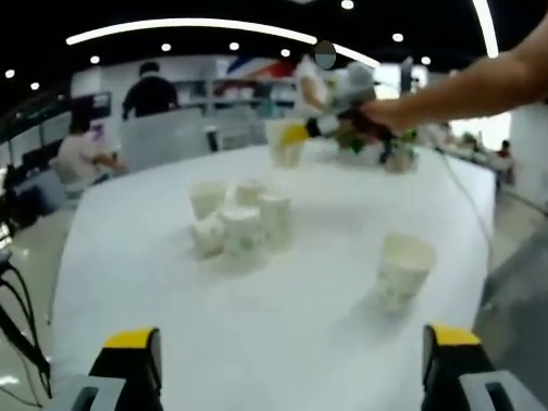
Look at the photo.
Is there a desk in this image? yep
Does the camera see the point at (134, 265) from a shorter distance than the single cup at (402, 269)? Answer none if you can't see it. nope
